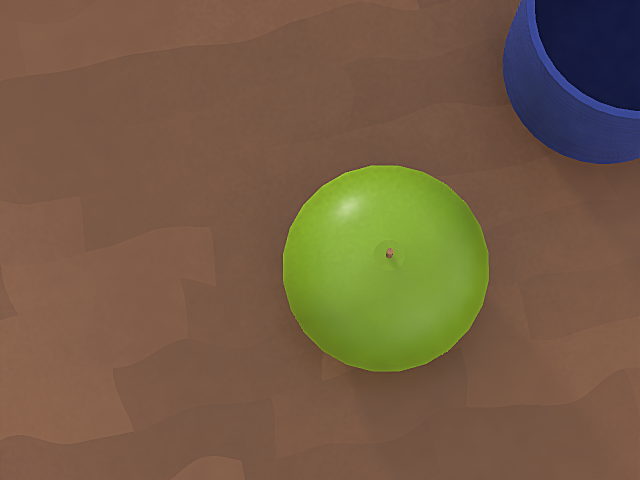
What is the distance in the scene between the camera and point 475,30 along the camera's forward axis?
769 millimetres

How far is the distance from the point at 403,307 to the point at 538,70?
0.342 ft

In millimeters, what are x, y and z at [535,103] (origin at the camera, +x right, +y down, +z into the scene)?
(86, -55, 722)

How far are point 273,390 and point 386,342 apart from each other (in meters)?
0.078

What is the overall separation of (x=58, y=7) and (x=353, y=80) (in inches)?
5.12

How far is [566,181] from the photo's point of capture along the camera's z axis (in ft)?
2.492

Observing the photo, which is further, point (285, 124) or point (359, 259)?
point (285, 124)

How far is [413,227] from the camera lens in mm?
682

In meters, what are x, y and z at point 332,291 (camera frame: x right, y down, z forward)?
(0.005, 0.020, 0.683)

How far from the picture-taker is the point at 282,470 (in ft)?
2.433

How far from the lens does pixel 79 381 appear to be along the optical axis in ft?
2.450

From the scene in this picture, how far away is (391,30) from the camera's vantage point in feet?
2.523

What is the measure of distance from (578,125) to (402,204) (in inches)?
3.11

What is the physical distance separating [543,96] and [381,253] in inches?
3.64

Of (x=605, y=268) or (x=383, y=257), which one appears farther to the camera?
(x=605, y=268)

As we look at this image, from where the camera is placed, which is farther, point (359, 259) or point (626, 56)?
point (626, 56)

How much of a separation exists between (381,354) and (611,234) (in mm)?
127

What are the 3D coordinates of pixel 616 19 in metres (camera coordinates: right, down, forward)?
(0.126, -0.094, 0.766)

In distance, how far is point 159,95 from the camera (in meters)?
0.765

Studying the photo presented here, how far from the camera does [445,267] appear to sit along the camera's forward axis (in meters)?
0.683

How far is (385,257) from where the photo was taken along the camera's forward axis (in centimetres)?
67.8
